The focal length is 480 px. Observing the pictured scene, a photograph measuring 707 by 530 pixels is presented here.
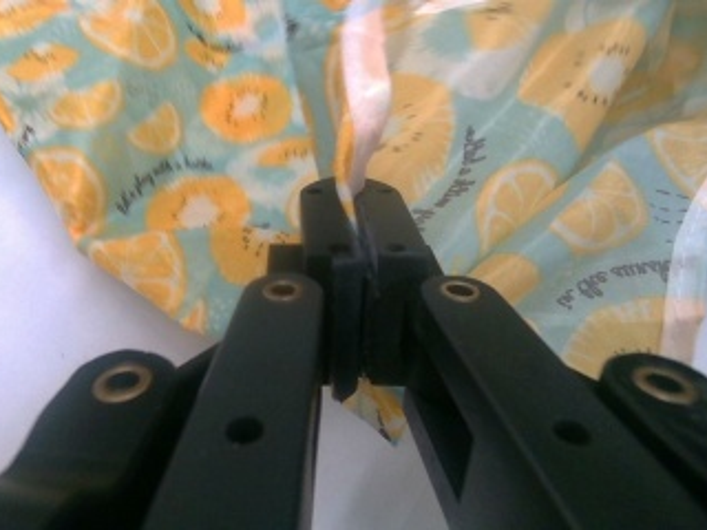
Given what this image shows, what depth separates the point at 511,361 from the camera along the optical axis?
0.066m

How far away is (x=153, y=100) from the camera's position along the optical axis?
20.0 centimetres

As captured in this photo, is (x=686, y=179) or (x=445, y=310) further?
(x=686, y=179)

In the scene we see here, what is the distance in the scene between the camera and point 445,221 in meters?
0.178

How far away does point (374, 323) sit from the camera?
0.303 ft

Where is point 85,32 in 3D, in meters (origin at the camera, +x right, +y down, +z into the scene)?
(-0.112, -0.098, 0.190)

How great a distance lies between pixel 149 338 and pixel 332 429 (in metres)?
0.081

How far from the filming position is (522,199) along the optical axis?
0.183 metres

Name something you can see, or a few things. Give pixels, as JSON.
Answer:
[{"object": "pale drawstring", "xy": [365, 100]}]

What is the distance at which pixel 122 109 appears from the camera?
7.44 inches

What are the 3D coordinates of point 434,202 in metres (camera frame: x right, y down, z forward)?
(0.029, -0.023, 0.181)

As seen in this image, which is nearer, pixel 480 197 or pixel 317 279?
pixel 317 279

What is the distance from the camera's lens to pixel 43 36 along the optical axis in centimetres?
18.3

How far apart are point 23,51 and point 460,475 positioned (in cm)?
21.5

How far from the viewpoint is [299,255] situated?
0.321 feet

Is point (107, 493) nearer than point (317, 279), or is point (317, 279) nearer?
point (107, 493)

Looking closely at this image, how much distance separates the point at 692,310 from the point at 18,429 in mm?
244

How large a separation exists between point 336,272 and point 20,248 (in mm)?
179
